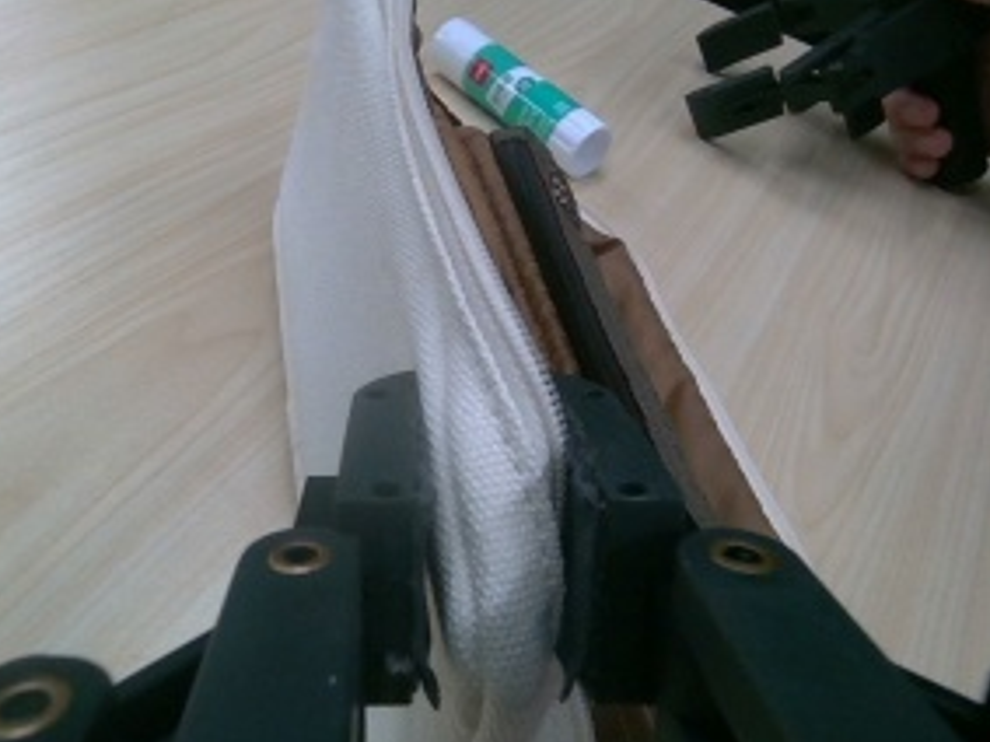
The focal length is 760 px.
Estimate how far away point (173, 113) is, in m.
0.307
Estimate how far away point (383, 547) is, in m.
0.077
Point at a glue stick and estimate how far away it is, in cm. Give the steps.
Pixel: (515, 96)
Edge pixels: (502, 118), (536, 74)
Size in the image = sqrt((536 - 502)**2 + (118 - 74)**2) = 56 px
True size ~ 2.3 cm
Distance from the camera = focal length * true size / size in the image = 760 * 2.3 / 56 = 31.2 cm
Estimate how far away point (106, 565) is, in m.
0.183
